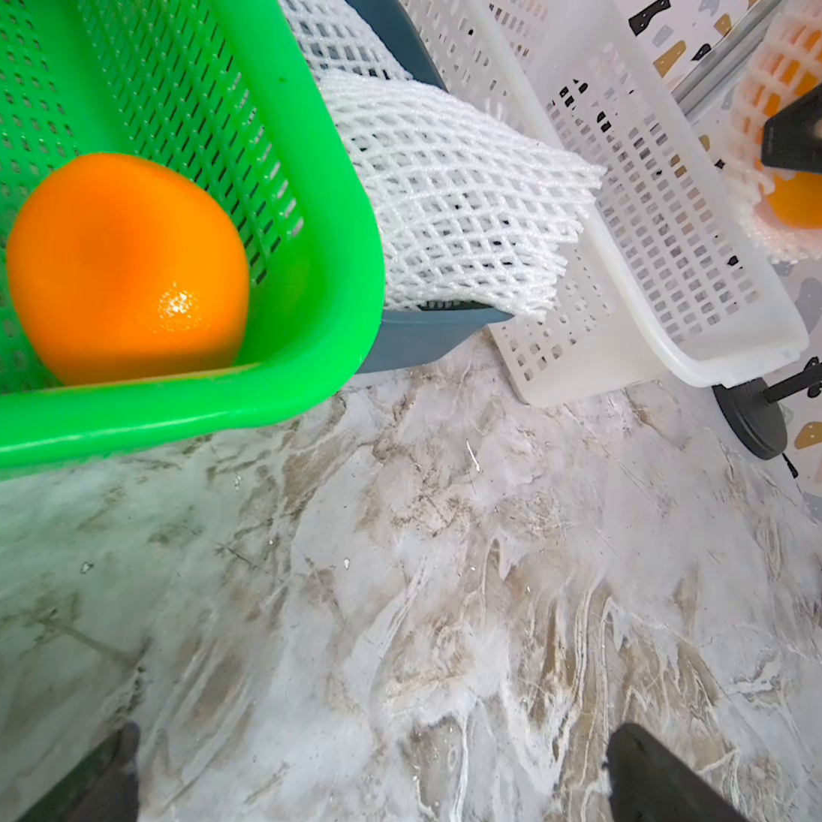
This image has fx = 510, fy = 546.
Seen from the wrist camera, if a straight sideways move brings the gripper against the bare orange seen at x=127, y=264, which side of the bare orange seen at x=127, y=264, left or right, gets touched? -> Right
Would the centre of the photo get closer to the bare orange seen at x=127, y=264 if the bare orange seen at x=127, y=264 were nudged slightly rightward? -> Yes
